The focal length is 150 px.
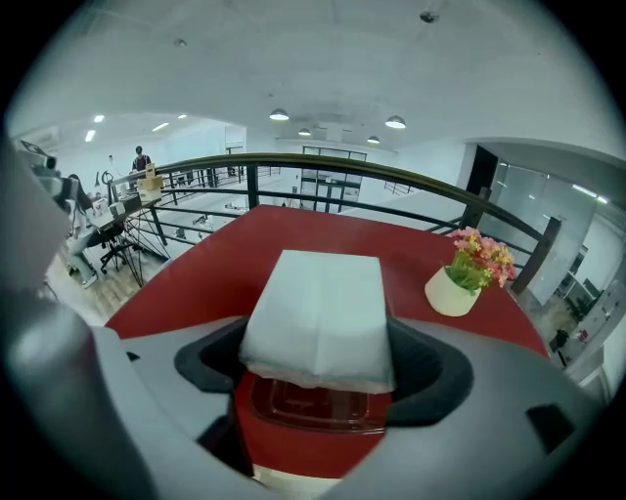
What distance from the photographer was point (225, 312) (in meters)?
0.24

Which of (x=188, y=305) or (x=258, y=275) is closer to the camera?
(x=188, y=305)

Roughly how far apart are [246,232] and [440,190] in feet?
3.31

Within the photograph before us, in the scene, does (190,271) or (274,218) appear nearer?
(190,271)

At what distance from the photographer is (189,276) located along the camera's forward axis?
295mm

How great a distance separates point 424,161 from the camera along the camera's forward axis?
11.659ft

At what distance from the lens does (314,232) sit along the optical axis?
552mm

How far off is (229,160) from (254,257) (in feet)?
2.51

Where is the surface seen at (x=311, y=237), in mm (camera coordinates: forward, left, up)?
(516, 7, 29)

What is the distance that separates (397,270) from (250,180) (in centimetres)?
91.8

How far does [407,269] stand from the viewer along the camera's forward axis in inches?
15.74

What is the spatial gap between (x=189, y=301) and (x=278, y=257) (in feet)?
0.79

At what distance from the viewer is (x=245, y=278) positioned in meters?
0.32

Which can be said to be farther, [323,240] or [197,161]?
[197,161]

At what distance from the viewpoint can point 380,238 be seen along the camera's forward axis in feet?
1.83

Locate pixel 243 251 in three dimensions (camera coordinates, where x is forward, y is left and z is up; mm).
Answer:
(409, 207, -16)

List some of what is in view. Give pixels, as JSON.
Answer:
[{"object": "dark container", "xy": [318, 404]}, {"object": "white packet", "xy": [318, 313]}]

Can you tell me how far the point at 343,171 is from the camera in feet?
2.38
